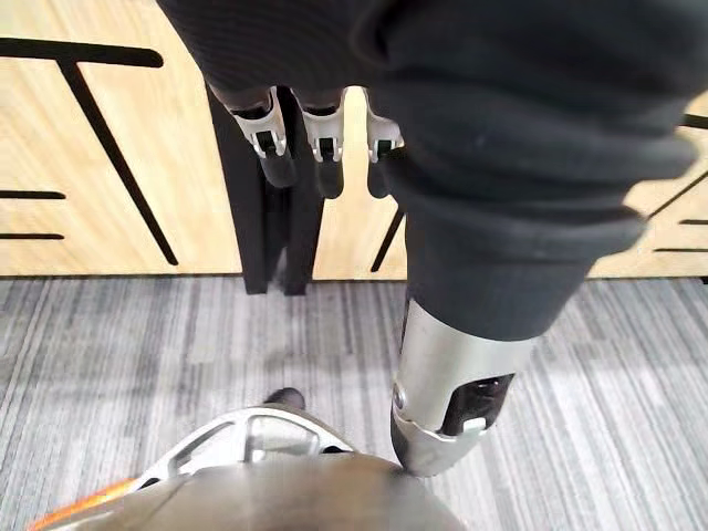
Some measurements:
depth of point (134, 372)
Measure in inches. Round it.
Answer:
24 inches
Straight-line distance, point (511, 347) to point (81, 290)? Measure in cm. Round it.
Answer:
84 centimetres
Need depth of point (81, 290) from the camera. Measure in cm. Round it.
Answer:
67 centimetres
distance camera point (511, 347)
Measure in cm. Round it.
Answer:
8 centimetres
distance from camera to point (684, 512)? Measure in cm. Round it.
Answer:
67 centimetres
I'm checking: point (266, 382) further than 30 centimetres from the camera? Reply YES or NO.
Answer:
YES
